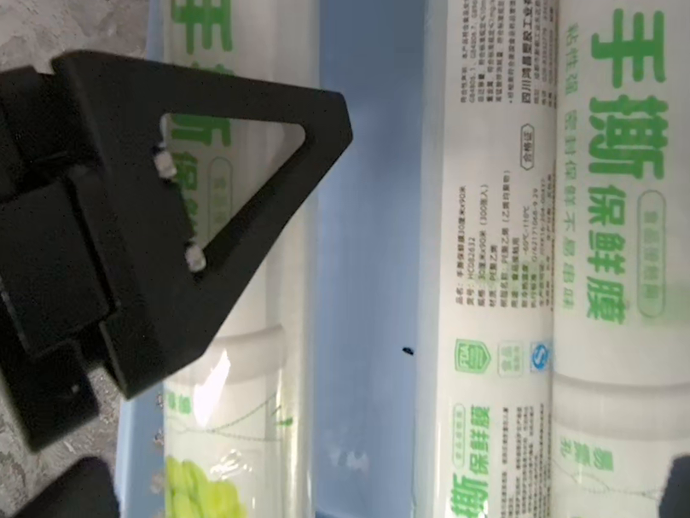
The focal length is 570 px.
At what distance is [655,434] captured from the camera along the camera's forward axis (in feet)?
0.50

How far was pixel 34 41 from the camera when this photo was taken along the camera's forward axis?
44.3 centimetres

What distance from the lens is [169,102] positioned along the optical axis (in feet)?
0.45

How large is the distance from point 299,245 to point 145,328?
0.06 meters

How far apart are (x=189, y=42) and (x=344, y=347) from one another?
0.494ft

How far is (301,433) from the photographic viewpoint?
182 millimetres

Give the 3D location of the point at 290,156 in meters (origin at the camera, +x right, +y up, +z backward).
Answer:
(-0.015, 0.028, -0.166)

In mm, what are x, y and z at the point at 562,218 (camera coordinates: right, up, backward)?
(67, 12, -170)

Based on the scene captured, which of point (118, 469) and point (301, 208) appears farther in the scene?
point (118, 469)

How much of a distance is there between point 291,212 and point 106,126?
0.169ft

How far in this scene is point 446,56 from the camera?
0.18 meters

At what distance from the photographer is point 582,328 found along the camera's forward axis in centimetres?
16.2

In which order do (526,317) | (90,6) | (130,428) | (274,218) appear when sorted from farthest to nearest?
(90,6)
(130,428)
(526,317)
(274,218)

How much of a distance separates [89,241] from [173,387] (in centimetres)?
6.2

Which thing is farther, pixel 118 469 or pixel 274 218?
pixel 118 469

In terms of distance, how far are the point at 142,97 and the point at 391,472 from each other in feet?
0.61

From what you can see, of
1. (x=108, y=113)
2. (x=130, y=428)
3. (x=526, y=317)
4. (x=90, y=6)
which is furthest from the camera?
(x=90, y=6)

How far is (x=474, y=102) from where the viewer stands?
6.96 inches

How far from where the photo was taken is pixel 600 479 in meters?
0.16

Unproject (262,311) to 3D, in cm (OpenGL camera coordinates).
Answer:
(-2.3, -1.3, -17.0)

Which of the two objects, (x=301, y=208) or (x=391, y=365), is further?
(x=391, y=365)

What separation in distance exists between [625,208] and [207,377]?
0.407 feet

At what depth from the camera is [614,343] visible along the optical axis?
0.16 m
